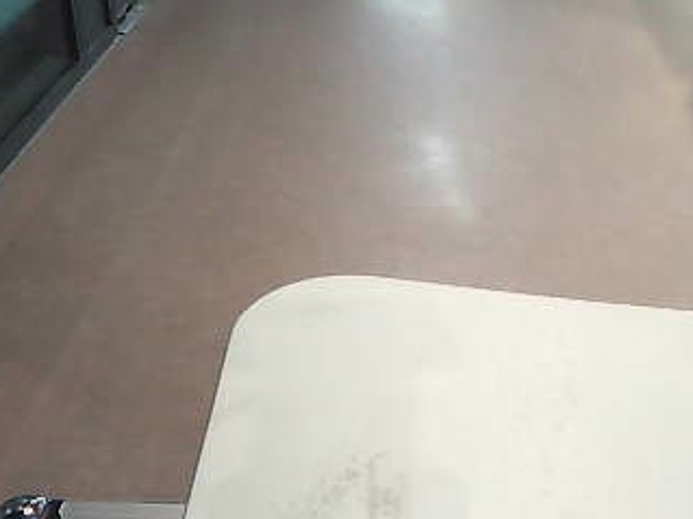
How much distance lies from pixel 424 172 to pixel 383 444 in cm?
168.6

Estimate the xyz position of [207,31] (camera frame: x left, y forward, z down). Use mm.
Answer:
(361, 2585, -594)

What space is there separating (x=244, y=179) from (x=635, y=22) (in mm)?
1393

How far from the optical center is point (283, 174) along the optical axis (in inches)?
77.08

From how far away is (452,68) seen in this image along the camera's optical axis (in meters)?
2.436

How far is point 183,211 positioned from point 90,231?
16.7 cm

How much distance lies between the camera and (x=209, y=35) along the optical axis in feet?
8.435

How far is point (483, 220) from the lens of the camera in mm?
1828

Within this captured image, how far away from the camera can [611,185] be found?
6.409 ft

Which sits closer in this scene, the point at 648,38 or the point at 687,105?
the point at 687,105

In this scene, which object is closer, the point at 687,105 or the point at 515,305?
the point at 515,305

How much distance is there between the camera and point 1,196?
185.0cm

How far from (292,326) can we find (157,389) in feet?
3.536

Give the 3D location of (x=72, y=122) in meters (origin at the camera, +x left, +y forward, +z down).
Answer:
(0.575, 2.117, -0.289)

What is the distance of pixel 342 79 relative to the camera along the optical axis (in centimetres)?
236.6

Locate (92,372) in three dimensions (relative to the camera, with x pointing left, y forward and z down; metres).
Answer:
(0.362, 1.438, 0.161)

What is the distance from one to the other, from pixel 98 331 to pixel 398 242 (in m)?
0.541

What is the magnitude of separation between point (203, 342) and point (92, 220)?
42.1 centimetres

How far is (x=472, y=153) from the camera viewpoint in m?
2.052

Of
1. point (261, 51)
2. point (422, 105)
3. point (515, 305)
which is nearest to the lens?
point (515, 305)

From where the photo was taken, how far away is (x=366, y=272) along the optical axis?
1.671m

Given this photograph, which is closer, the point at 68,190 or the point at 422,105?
the point at 68,190

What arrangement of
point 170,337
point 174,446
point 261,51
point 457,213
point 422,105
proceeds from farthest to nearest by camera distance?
point 261,51
point 422,105
point 457,213
point 170,337
point 174,446
